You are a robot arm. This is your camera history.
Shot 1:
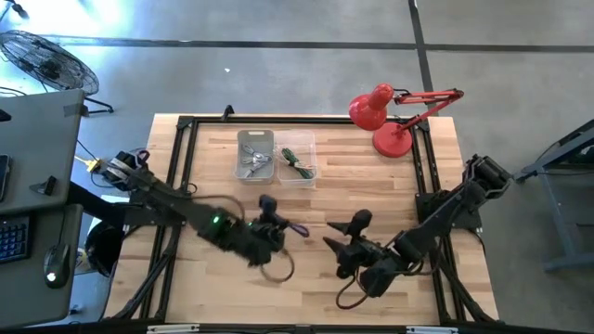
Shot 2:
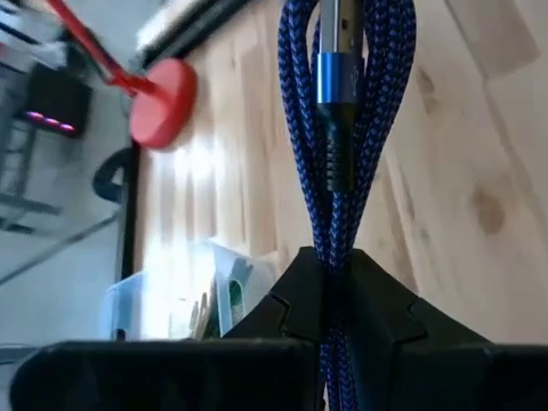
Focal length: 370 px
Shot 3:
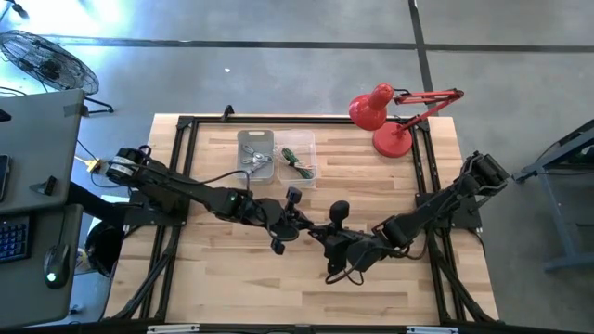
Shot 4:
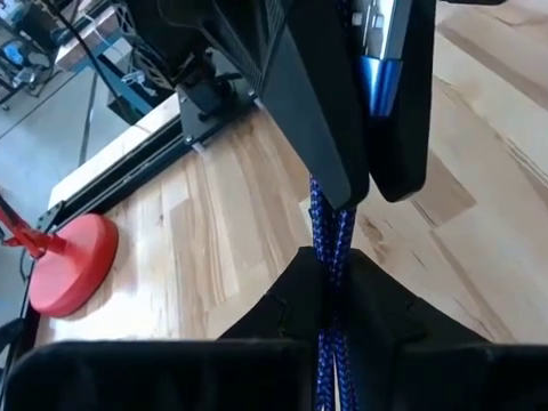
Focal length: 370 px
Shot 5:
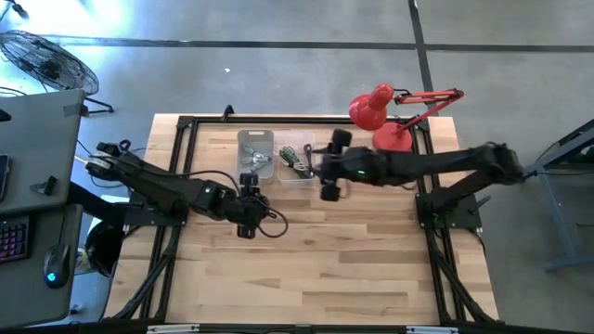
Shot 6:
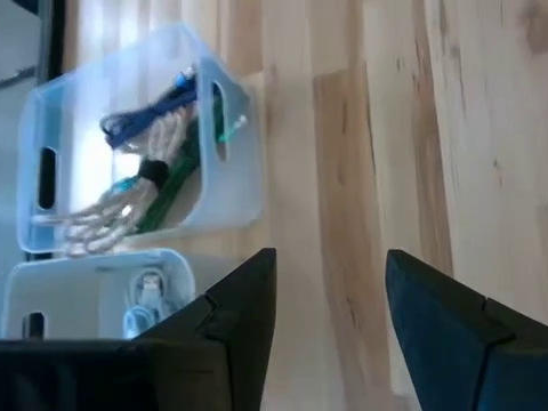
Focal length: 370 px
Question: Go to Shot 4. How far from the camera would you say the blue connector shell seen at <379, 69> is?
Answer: 7.2 cm

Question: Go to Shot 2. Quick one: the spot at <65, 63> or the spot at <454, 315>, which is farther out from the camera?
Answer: The spot at <65, 63>

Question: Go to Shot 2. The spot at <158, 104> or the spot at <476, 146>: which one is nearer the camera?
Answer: The spot at <476, 146>

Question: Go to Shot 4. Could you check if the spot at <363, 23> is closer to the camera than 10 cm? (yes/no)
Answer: Yes

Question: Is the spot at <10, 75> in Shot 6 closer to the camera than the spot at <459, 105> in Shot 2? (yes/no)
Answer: No

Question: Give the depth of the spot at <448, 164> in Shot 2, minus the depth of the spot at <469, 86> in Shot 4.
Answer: -5.5 cm

